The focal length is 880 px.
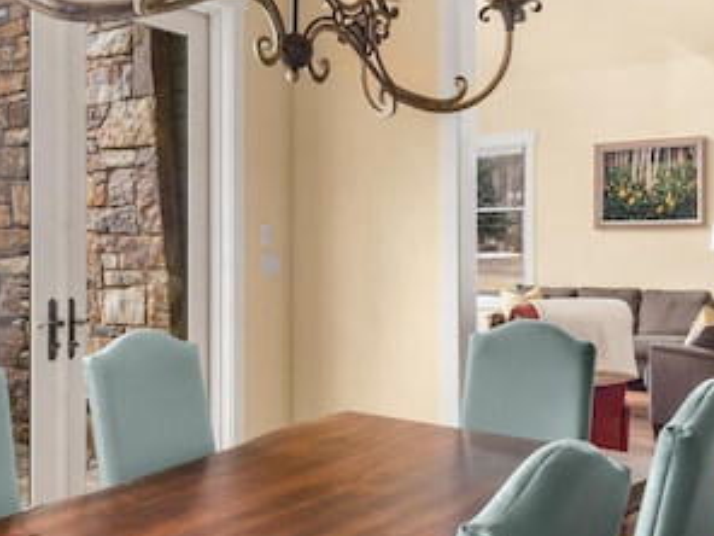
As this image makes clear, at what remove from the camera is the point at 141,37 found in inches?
138

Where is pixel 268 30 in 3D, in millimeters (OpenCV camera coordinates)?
(-412, -1098, 4036)

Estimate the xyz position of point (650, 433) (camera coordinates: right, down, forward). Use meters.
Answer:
(1.85, 1.05, 5.83)

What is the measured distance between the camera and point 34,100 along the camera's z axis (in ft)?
10.1

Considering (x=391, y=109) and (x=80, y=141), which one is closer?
(x=391, y=109)

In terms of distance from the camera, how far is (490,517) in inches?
33.8

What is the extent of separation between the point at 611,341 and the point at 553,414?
4004 mm

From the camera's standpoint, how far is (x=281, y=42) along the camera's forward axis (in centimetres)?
172

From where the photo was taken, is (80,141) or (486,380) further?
(80,141)

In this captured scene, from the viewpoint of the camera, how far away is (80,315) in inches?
127

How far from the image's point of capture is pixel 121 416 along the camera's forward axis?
2053 mm

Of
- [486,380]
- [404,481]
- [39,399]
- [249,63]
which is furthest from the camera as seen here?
[249,63]

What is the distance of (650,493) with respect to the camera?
117 centimetres

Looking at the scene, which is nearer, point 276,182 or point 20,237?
point 20,237

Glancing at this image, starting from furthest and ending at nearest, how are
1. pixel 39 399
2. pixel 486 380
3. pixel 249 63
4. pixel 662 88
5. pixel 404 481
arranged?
pixel 662 88 > pixel 249 63 > pixel 39 399 > pixel 486 380 > pixel 404 481

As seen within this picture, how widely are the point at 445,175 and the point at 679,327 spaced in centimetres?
455

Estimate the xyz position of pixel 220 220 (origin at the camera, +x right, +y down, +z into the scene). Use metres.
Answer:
(-0.60, -0.20, 3.78)

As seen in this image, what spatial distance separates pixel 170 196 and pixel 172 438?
1.64m

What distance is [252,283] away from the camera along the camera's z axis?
3.87 meters

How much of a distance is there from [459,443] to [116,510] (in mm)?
927

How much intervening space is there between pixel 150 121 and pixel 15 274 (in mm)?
880

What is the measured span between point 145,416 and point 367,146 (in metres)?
2.07

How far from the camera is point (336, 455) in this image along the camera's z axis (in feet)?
7.02
